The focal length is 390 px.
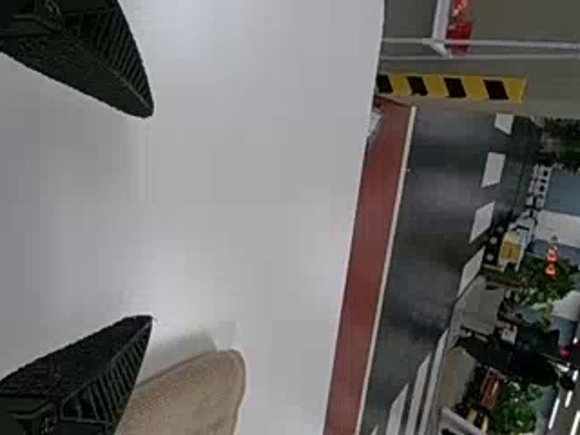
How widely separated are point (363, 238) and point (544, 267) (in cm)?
720.0

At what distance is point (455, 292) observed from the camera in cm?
603.3

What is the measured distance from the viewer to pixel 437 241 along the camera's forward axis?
14.287ft

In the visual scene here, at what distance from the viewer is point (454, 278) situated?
5.61 m

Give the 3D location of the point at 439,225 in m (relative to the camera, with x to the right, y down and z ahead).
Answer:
(1.679, 0.092, 4.324)

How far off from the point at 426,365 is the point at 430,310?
101.0 centimetres

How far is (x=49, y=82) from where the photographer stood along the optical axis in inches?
8.09

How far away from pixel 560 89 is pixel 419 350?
3.78 meters

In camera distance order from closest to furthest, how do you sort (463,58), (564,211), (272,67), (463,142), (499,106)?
(272,67) → (463,58) → (499,106) → (463,142) → (564,211)

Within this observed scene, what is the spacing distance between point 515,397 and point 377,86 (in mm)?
10305

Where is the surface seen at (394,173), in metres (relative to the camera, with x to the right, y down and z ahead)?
(0.782, -0.332, 2.904)

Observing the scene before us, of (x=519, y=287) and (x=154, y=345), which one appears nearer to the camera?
(x=154, y=345)

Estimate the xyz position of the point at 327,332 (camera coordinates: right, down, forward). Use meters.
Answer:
(0.052, 0.160, 0.544)

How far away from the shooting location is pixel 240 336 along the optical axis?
1.262 feet

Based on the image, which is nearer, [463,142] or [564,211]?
[463,142]

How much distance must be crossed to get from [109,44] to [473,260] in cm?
753.8

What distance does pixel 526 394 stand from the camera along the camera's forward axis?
9.49m

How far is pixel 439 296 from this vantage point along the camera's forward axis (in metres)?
5.07

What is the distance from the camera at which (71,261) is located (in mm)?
235

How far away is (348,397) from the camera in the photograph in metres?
3.12

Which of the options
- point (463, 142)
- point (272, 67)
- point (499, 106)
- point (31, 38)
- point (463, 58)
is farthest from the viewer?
point (463, 142)

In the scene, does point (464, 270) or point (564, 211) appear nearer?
point (464, 270)

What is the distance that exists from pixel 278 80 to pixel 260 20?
0.169ft
